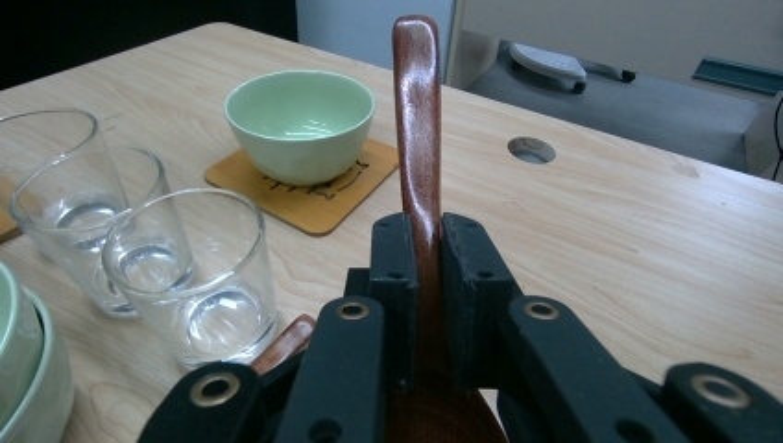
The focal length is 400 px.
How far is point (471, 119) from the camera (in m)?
0.459
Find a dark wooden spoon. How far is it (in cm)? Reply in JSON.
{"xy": [438, 412], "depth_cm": 8.5}
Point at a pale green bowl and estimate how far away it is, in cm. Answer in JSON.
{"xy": [298, 111], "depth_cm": 38.2}
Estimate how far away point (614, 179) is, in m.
0.388
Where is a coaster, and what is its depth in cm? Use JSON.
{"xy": [311, 207], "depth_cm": 33.2}
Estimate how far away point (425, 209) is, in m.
0.103
